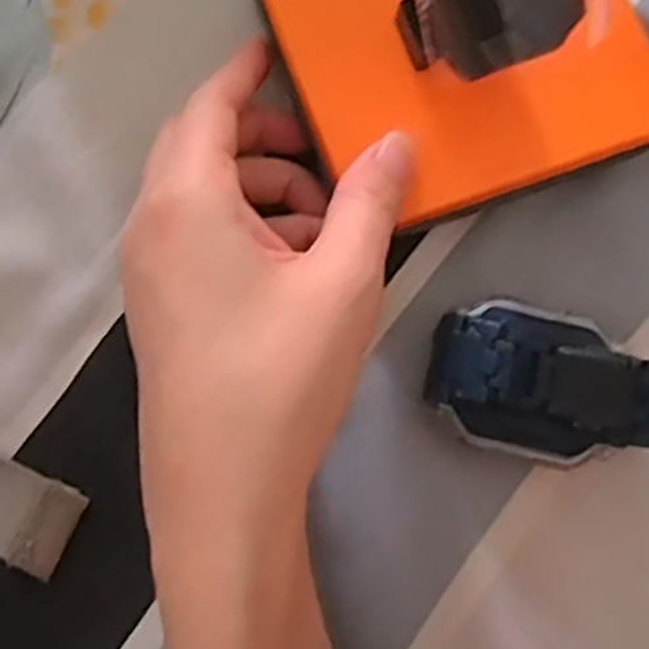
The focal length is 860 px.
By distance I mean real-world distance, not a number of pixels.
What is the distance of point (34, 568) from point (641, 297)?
19.7 centimetres

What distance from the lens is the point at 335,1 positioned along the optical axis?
0.249 metres

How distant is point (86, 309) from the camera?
0.253 m

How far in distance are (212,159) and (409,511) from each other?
4.64 inches

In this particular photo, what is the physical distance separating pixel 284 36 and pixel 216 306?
3.87 inches

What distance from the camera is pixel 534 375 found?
0.250 m

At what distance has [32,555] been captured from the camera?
0.246 metres

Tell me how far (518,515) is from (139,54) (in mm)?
183

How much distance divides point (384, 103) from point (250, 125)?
4.5 centimetres

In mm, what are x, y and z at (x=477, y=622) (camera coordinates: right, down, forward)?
(43, 84, 262)

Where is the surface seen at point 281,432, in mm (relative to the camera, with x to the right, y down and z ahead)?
(-10, 24, 198)

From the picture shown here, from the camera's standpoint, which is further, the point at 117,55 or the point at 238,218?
the point at 117,55

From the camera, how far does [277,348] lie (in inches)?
7.96

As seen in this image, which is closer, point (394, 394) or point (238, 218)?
point (238, 218)

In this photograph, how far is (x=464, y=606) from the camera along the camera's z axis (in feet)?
0.858

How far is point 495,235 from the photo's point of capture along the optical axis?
271 mm

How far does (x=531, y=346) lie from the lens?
0.825ft

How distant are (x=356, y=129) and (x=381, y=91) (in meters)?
0.013

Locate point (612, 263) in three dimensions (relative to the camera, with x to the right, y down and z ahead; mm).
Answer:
(88, -20, 273)

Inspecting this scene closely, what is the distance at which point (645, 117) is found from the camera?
25.3cm
